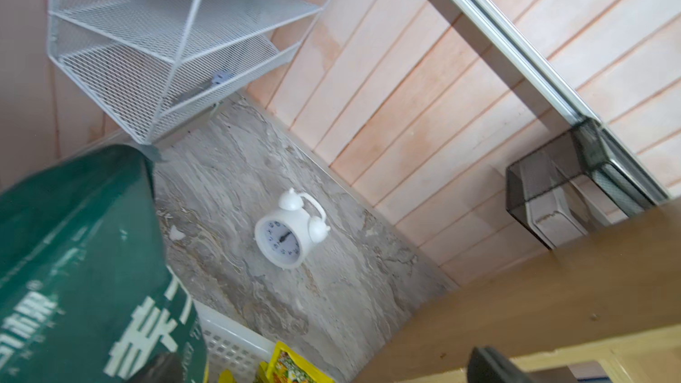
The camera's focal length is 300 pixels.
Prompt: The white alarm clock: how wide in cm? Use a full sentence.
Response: The white alarm clock is approximately 7.4 cm in width.

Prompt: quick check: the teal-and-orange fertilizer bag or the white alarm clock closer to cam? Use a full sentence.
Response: Checking the teal-and-orange fertilizer bag against the white alarm clock, the one with less depth is the teal-and-orange fertilizer bag.

